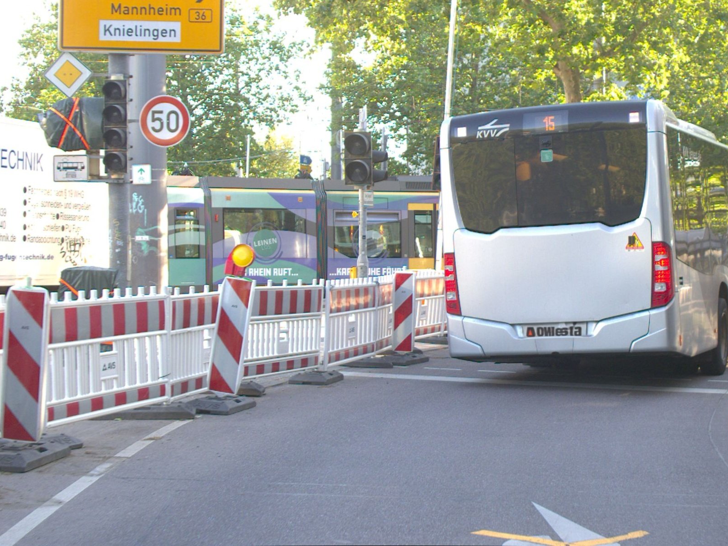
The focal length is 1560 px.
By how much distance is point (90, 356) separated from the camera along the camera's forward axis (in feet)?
38.8

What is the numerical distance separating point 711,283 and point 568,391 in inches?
82.3

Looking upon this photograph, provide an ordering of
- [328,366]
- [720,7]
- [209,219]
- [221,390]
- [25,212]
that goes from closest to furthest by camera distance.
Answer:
[221,390] < [328,366] < [25,212] < [720,7] < [209,219]

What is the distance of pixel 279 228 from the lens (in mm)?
39795

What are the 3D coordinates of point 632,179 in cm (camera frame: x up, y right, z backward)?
(94, 274, -1590)

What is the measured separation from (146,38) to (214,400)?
19.3 ft

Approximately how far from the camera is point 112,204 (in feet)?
86.2

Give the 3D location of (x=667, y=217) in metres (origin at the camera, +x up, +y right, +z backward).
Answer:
(0.56, 3.06, -15.70)

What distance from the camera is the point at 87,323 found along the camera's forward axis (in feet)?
37.9

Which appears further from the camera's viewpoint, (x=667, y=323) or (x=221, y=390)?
(x=667, y=323)

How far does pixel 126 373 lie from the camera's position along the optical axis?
1239cm

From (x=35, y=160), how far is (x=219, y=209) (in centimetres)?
1501

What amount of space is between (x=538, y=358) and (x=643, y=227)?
1737mm

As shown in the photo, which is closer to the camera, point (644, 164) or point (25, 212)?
point (644, 164)

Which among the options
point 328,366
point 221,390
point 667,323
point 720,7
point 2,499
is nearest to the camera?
point 2,499

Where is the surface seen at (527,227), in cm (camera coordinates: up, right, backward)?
(47, 170, -1626)

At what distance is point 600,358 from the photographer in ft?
54.4

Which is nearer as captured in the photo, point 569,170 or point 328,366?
point 569,170

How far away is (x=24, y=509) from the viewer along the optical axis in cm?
878

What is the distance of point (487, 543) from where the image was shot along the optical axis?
27.0ft

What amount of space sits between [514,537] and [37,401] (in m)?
3.68

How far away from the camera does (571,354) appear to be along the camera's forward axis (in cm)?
1603

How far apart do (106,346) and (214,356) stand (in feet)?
7.37
